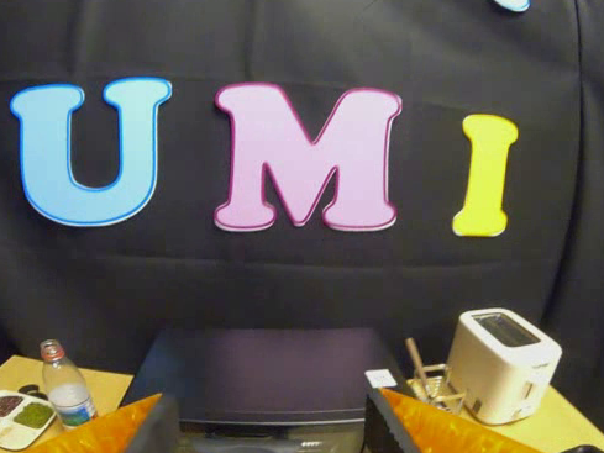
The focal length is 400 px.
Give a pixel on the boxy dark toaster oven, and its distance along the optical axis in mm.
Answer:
(264, 409), 391 mm

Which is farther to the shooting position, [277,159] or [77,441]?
[277,159]

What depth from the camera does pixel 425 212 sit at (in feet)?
2.777

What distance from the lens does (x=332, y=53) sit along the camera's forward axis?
2.452 feet

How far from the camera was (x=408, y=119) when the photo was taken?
802mm

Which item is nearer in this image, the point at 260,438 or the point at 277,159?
the point at 260,438

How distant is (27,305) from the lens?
723 mm

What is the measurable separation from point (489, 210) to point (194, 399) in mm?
783

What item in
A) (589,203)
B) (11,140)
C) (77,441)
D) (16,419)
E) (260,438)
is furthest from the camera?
(589,203)

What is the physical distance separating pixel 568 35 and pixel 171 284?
1283mm

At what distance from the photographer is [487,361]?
0.594 metres

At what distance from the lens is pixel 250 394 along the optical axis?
41.8cm

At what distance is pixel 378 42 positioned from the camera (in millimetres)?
760

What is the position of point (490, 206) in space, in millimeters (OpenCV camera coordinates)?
(445, -53, 880)

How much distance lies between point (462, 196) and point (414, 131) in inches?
7.97

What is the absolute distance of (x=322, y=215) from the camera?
0.802m

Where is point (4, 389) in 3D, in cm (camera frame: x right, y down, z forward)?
(-59.6, 38.4, 59.0)

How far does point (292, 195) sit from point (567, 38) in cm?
95.1
